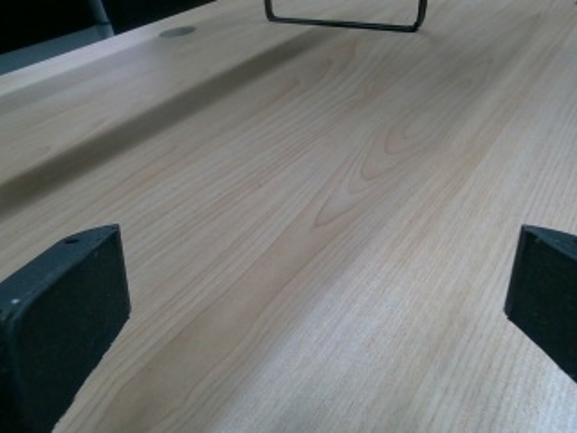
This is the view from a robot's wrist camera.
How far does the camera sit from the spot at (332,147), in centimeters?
24.3 cm.

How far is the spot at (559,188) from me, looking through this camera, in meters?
0.194 m.

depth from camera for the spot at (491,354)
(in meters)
0.132 m.

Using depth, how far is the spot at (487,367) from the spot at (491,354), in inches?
0.2 in.

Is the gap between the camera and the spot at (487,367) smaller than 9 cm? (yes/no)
No.

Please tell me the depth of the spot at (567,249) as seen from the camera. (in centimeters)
7.5 cm.

